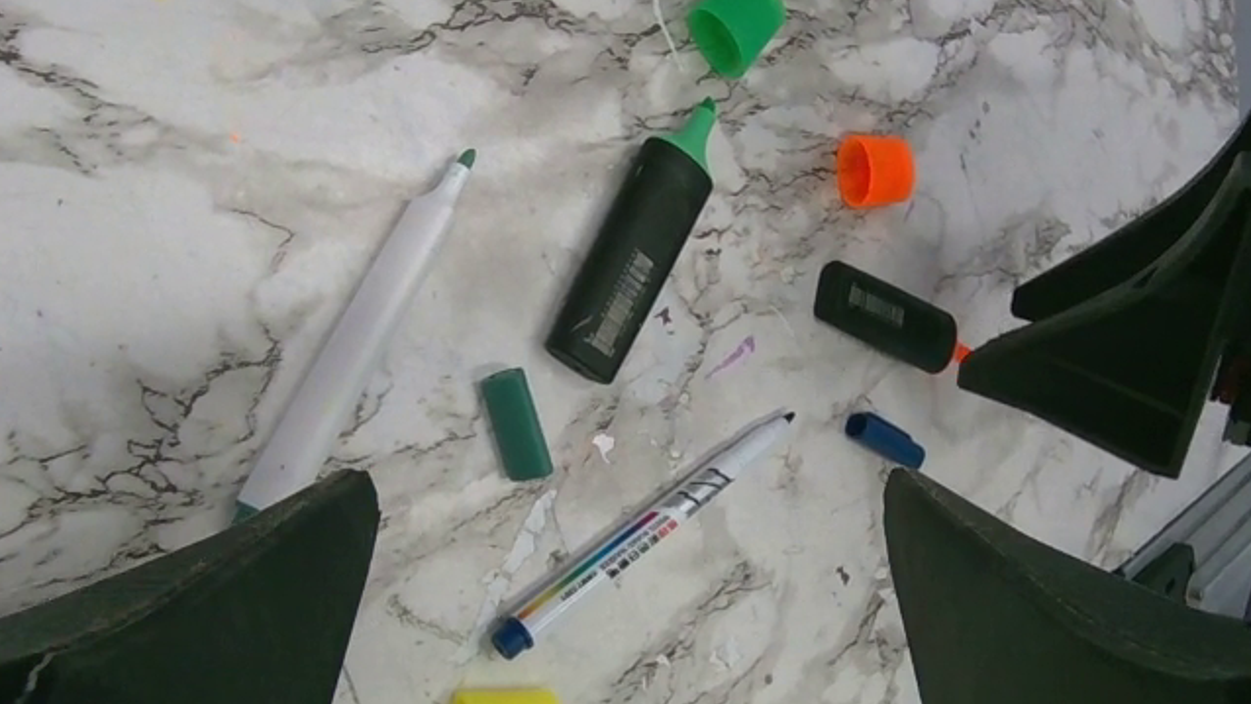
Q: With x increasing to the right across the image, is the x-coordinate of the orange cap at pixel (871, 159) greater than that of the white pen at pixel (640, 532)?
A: yes
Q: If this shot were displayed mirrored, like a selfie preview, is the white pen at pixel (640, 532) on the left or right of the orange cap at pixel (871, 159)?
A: right
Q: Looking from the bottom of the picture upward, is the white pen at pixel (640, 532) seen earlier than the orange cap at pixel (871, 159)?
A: yes
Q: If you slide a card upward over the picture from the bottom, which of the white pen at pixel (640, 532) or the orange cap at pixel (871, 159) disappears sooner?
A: the white pen
